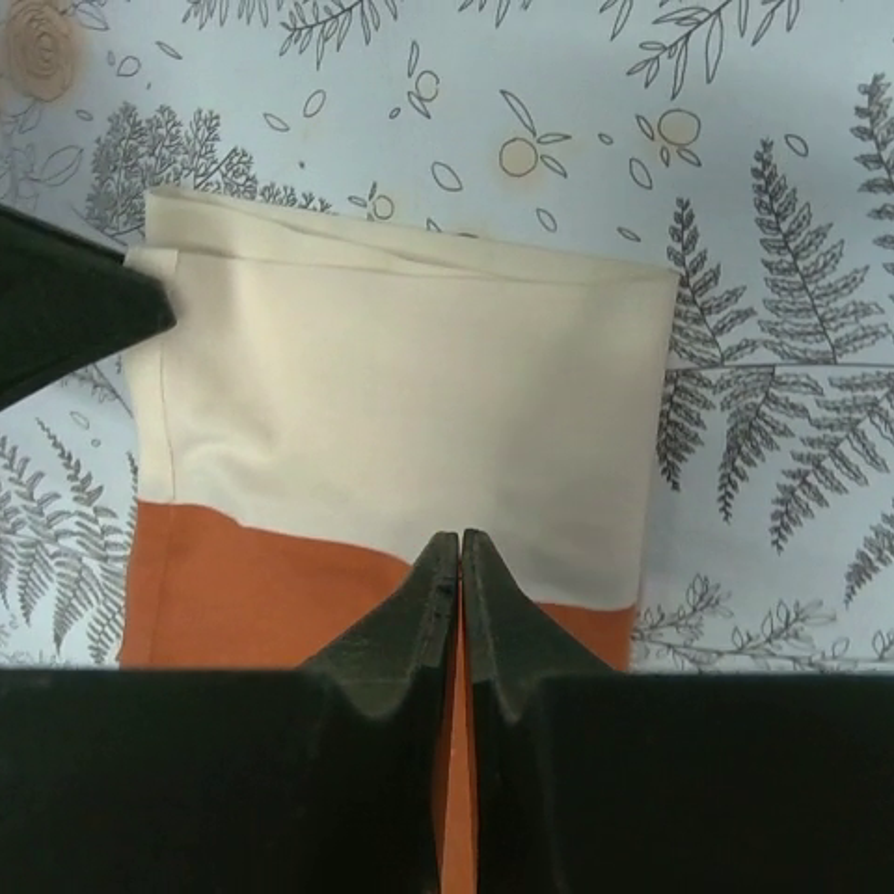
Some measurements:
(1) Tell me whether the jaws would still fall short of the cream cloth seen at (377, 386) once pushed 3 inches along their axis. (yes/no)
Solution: no
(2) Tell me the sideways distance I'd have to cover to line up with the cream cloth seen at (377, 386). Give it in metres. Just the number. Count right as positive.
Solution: -0.021
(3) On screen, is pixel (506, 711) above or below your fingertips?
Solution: below
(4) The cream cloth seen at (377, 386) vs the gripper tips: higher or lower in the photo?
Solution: higher
